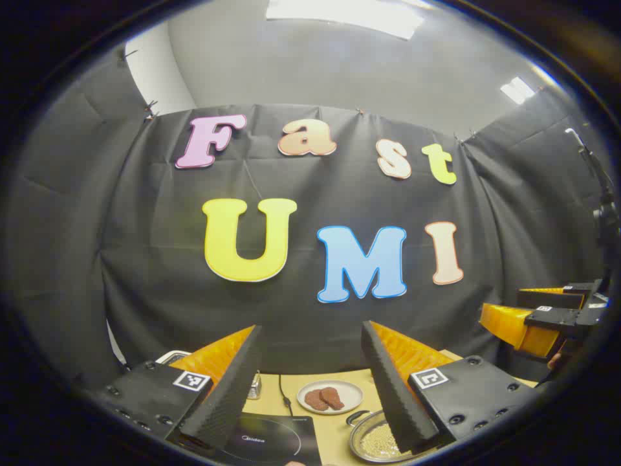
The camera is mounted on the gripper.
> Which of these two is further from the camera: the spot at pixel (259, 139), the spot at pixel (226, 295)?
The spot at pixel (259, 139).
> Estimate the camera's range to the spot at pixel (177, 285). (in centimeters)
58.0 cm.
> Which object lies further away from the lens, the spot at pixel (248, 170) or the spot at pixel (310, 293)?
The spot at pixel (248, 170).
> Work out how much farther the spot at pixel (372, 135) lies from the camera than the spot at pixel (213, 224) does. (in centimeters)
24.6 cm.
